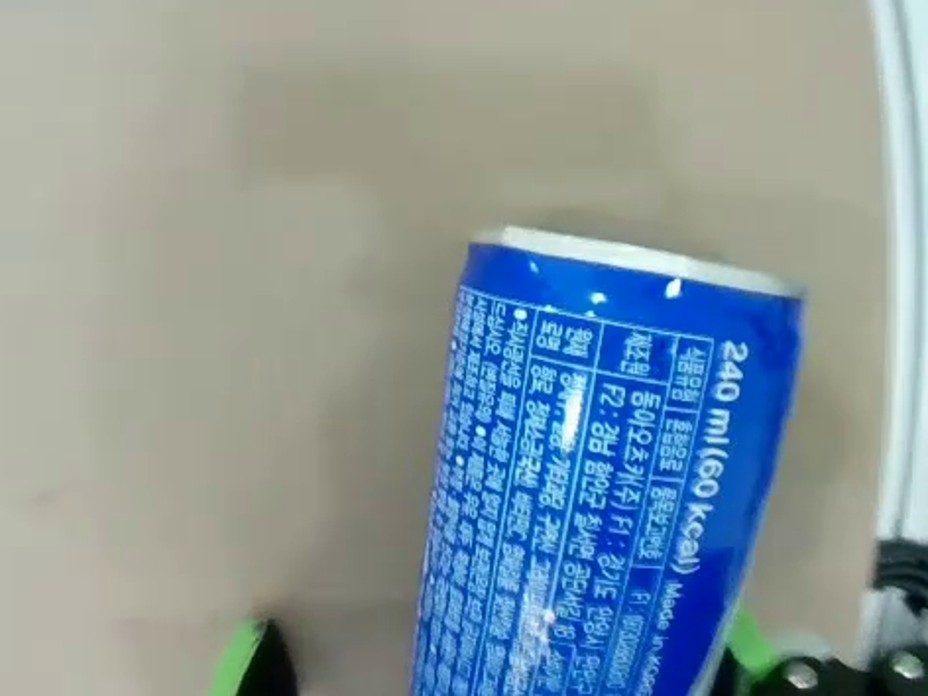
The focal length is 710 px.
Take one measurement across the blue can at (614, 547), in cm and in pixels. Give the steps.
True size ~ 4.5 cm
Endpoints: (431, 518), (744, 568)
Size in the image = sqrt((744 - 431)**2 + (568 - 518)**2) = 317 px
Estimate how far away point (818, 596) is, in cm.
15.9
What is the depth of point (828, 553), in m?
0.16
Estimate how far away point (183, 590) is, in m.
0.15
